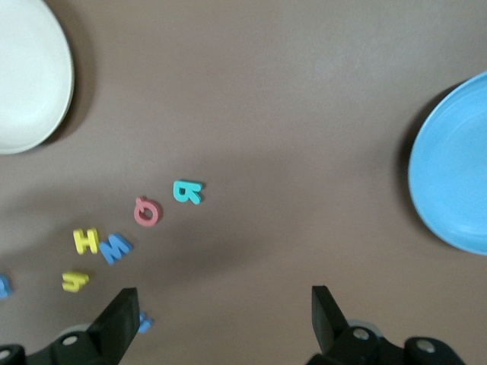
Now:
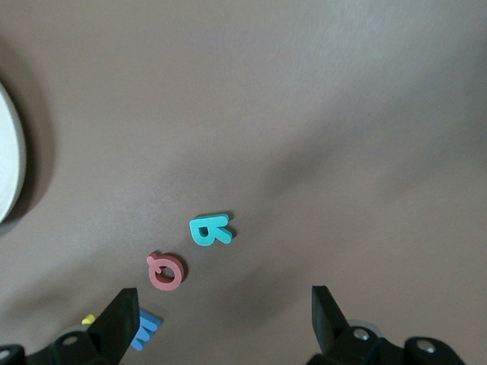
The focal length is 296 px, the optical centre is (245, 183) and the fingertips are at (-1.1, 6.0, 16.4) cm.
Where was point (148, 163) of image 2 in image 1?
[156, 133]
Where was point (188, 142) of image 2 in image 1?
[189, 127]
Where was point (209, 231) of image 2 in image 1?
[186, 192]
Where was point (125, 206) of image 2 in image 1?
[131, 158]
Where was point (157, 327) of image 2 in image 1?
[128, 250]
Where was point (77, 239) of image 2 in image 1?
[87, 171]
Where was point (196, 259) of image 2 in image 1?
[171, 210]
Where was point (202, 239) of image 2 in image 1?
[179, 196]
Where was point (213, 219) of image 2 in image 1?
[191, 185]
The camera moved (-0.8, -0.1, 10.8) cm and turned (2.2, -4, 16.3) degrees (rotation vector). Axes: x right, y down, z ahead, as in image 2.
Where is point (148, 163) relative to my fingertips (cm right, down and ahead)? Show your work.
Same point in image 1: (156, 133)
Lens distortion: small
With the camera's turn undone = (156, 133) rotated by (-2.2, 4, -16.3) degrees = (170, 169)
Parallax in x = 170 - 148 = 22 px
Pixels from centre = 170 - 245 = -75 px
Depth = (focal length * move right - pixels from centre * move ahead) / parallax = (296 * (-0.8) - (-75) * 10.8) / 22 = (-236.8 - (-810)) / 22 = 573.2 / 22 = 26.1 cm
Right of the camera = (x - centre x) * depth / focal length = (148 - 245) * 26.1 / 296 = -8.6 cm
Down from the camera = (y - centre y) * depth / focal length = (163 - 183) * 26.1 / 296 = -1.8 cm
Offset = (right, down, depth) - fingertips = (-8.6, -1.8, 26.1) - (-1.1, 6.0, 16.4) = (-7.5, -7.8, 9.7) cm
If I closed now, would that point be between the fingertips? no
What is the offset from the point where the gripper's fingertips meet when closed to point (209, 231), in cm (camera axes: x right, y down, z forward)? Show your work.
Same point in image 1: (186, 192)
Lens distortion: small
With the camera's turn undone = (186, 192) rotated by (-2.2, 4, -16.3) degrees = (213, 216)
Parallax in y = 216 - 231 = -15 px
Pixels from centre = 216 - 183 = 33 px
Depth = (focal length * move down - pixels from centre * move ahead) / parallax = (296 * (-0.1) - 33 * 10.8) / (-15) = (-29.6 - 356.4) / (-15) = -386 / (-15) = 25.7 cm
Right of the camera = (x - centre x) * depth / focal length = (209 - 245) * 25.7 / 296 = -3.1 cm
Down from the camera = (y - centre y) * depth / focal length = (231 - 183) * 25.7 / 296 = 4.2 cm
Offset = (right, down, depth) - fingertips = (-3.1, 4.2, 25.7) - (-1.1, 6.0, 16.4) = (-2.0, -1.8, 9.3) cm
If I closed now, would that point be between the fingertips? no
